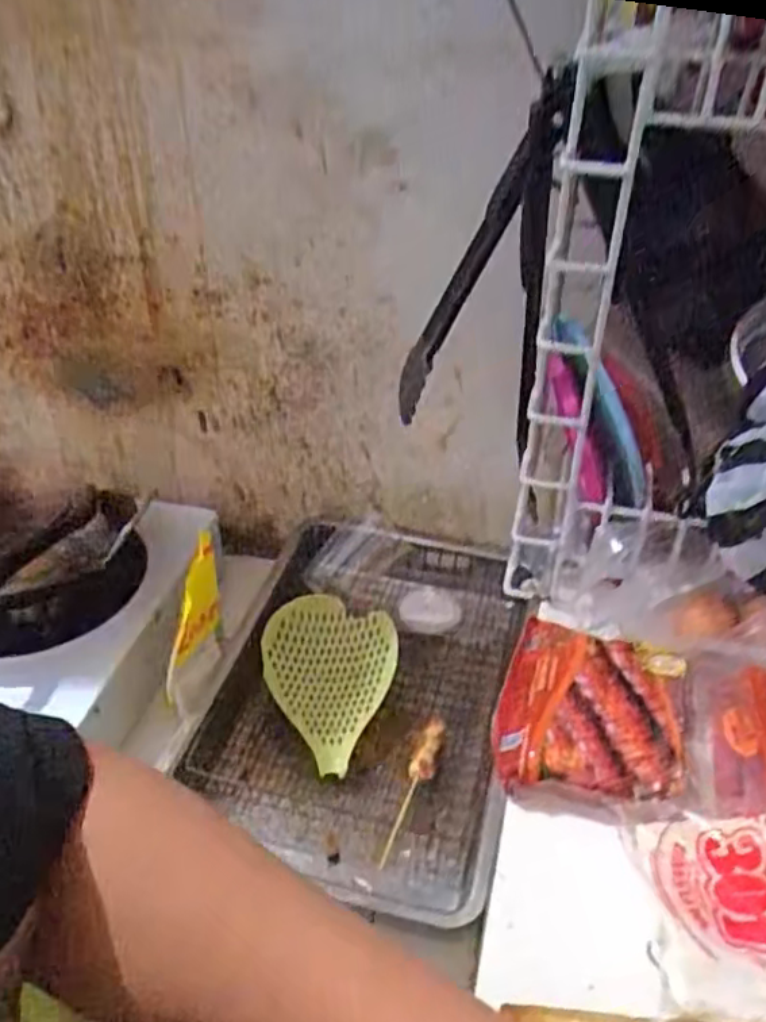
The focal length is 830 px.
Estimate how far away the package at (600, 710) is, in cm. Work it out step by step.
Opposite edges: (491, 723), (682, 723)
True size ≈ 11.8 cm
Size in pixels = 682 - 491 = 191 px
Depth = focal length · true size / size in pixels = 830 · 11.8 / 191 = 51.3 cm
